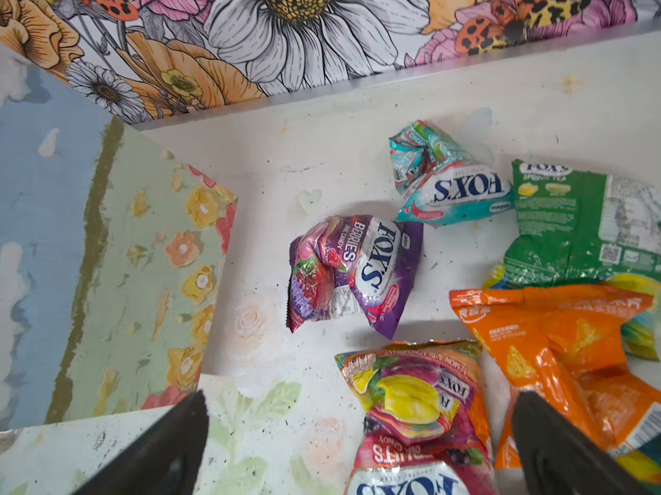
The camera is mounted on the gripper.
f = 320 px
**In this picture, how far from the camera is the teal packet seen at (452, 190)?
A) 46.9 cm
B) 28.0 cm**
B

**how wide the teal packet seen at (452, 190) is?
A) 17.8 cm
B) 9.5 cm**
B

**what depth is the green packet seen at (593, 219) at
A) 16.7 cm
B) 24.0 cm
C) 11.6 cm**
B

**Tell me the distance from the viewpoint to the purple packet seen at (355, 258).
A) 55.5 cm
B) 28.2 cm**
B

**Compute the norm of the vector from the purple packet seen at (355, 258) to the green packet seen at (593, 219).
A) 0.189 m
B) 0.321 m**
A

